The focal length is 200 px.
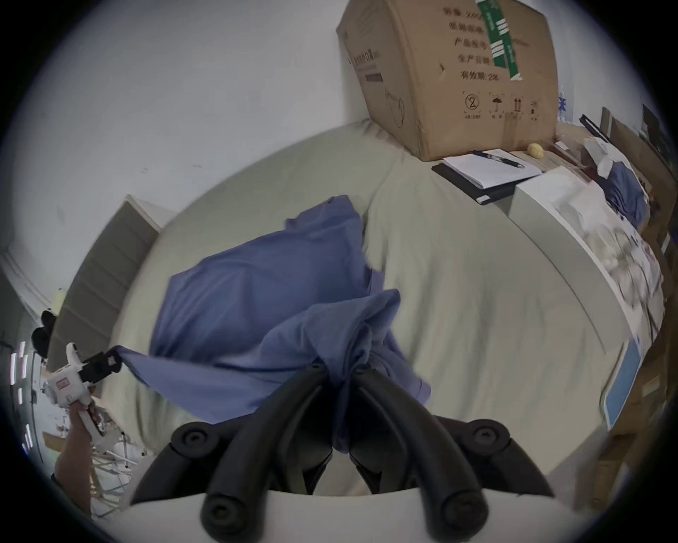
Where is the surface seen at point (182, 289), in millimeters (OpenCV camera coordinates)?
(-384, 44, 396)

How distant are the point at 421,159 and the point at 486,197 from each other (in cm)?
19.9

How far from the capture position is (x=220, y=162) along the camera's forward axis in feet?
2.752

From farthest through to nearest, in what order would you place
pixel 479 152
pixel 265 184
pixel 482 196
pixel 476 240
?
pixel 265 184, pixel 479 152, pixel 482 196, pixel 476 240

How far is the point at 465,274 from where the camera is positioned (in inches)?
9.04

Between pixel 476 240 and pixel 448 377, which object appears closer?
pixel 448 377

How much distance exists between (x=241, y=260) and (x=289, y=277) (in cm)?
12.5

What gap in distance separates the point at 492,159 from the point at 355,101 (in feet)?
2.410

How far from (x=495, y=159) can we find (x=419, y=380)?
0.484 metres

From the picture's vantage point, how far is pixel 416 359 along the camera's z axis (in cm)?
19.5

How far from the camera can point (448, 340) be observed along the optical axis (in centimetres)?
19.4

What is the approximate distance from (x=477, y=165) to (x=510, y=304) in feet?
1.036

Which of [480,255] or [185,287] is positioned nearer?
[480,255]

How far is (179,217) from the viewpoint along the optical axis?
35.03 inches

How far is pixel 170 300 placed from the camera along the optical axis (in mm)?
396

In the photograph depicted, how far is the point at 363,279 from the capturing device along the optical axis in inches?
10.84

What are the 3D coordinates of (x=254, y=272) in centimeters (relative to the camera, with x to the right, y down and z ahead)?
(-14.9, 0.0, 33.6)

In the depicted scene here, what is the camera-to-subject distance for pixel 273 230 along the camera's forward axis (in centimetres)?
41.3

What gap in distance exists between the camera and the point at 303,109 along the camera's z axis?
2.399ft

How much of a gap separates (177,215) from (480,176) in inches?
58.34

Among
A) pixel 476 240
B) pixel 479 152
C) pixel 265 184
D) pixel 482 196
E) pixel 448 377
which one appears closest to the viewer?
pixel 448 377

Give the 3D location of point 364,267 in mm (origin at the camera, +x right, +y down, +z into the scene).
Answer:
(37, -6, 284)

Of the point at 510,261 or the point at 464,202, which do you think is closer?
the point at 510,261
